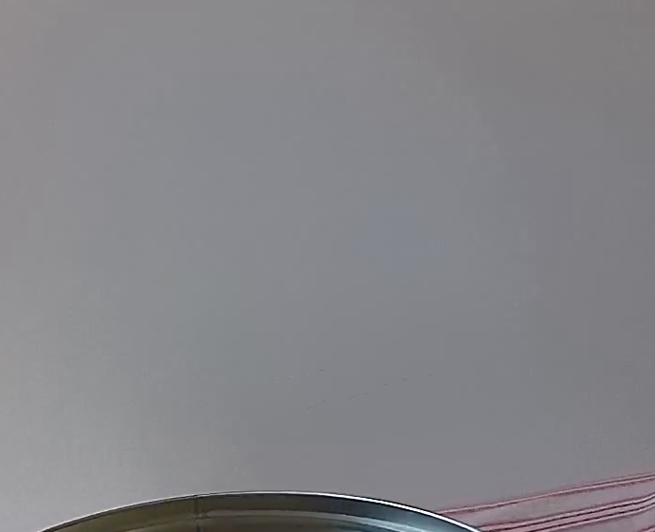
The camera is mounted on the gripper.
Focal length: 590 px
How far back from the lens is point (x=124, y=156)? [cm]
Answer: ~33.8 cm
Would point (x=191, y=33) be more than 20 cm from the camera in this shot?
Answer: yep
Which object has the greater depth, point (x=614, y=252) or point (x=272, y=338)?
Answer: point (x=614, y=252)
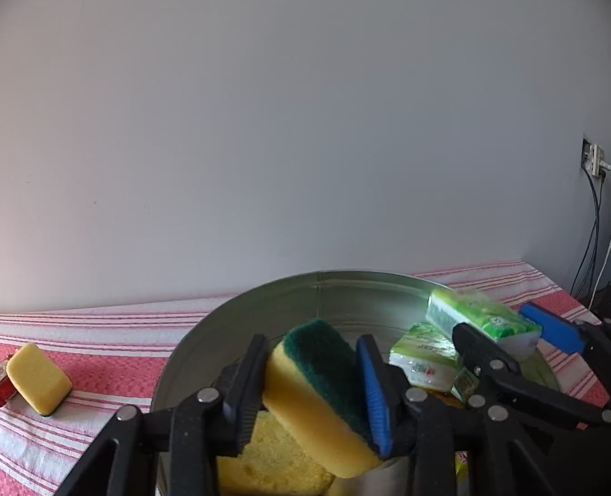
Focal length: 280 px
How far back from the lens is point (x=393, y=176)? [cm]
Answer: ~30.4 cm
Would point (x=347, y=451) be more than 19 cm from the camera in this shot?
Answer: nope
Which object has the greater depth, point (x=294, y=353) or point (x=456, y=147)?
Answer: point (x=456, y=147)
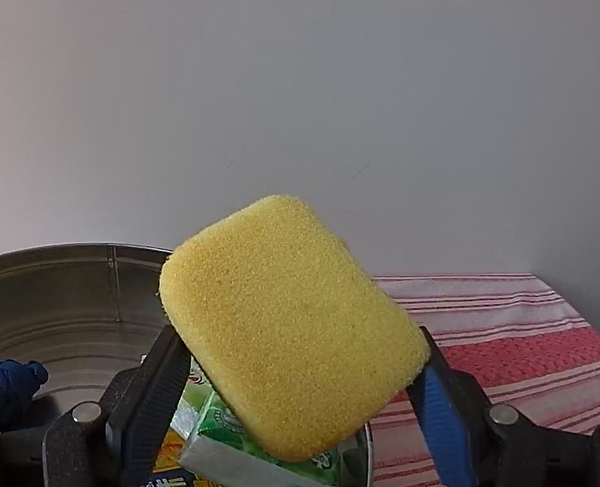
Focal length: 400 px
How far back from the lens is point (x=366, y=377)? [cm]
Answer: ~9.1 cm
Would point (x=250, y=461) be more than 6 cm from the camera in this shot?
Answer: yep
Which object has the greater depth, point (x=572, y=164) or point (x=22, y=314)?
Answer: point (x=572, y=164)
